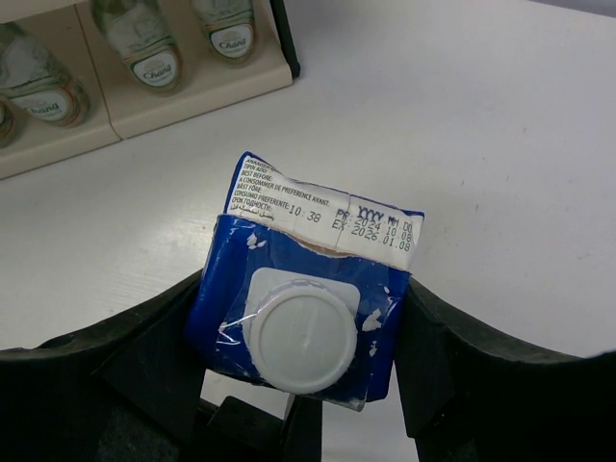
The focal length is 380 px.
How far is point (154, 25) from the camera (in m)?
0.369
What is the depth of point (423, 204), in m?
0.481
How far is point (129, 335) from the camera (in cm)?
8.0
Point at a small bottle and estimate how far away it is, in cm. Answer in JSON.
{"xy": [133, 24], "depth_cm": 35.7}
